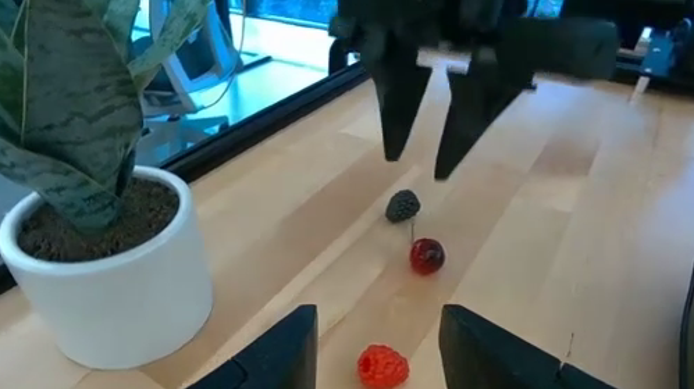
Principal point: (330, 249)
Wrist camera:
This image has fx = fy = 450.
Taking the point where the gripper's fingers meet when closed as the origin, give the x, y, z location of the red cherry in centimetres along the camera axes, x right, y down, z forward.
(5.3, -1.5, 18.8)
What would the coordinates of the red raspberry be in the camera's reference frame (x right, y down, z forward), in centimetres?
(2.7, 6.0, 23.0)
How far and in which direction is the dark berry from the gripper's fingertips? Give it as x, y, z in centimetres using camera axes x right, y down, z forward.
(4.6, -5.3, 23.9)
